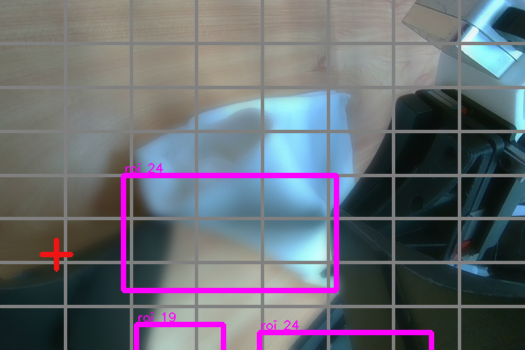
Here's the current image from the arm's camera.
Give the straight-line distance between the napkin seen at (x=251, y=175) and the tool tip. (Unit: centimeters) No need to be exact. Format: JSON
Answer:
{"result_cm": 3}
